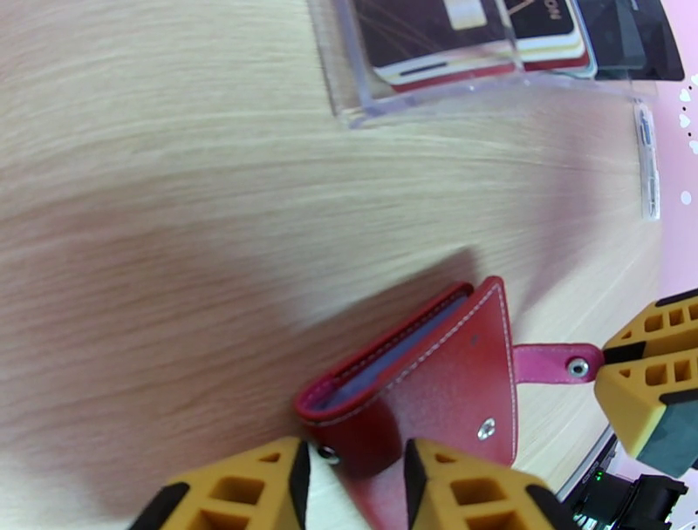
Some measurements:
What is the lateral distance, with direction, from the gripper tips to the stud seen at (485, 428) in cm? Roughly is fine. right 5
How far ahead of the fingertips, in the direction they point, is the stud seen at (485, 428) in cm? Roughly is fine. 2
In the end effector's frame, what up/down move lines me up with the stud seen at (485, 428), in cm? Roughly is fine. down 2
